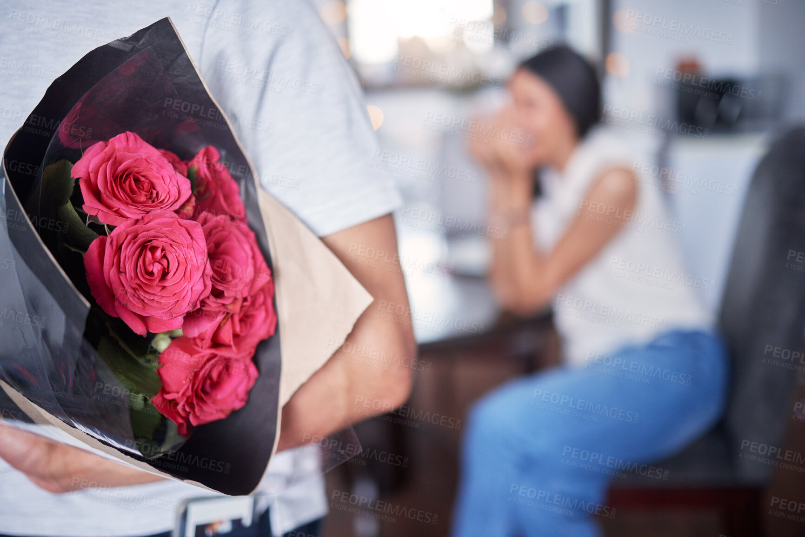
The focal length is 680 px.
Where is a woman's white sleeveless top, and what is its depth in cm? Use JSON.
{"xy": [622, 267], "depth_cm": 123.7}
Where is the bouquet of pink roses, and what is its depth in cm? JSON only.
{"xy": [177, 269], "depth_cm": 41.9}
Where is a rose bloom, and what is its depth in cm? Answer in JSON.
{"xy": [149, 270], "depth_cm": 41.7}
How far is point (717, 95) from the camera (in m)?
1.784
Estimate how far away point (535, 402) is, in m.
1.083
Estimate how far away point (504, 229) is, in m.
1.360
